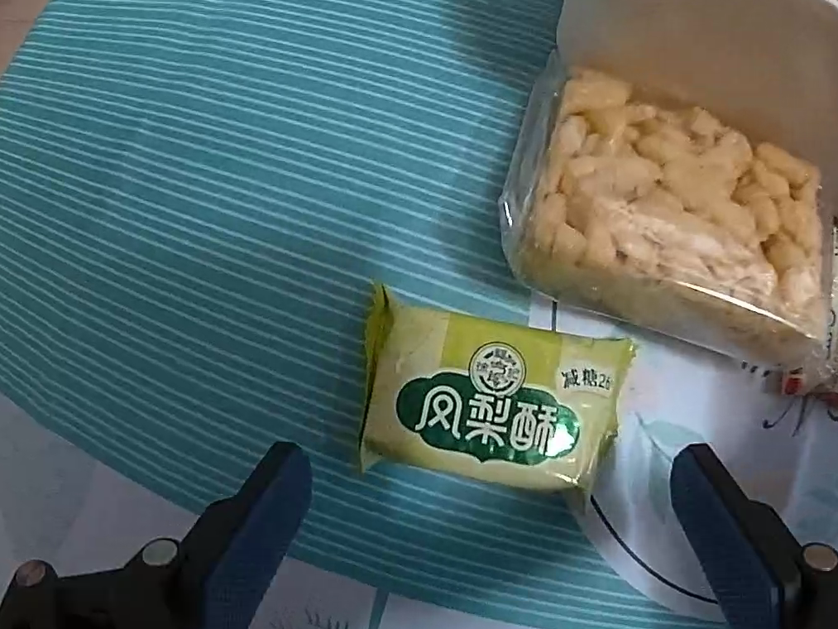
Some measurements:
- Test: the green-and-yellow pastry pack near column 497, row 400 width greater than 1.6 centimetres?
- Yes.
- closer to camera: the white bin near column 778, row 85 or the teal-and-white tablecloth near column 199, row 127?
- The white bin.
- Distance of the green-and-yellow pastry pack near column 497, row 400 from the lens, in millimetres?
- 121 millimetres.
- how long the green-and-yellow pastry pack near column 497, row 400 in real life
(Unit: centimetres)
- 6.5 centimetres.
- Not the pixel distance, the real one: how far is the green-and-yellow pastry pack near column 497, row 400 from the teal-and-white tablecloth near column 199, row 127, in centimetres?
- 12.5 centimetres.
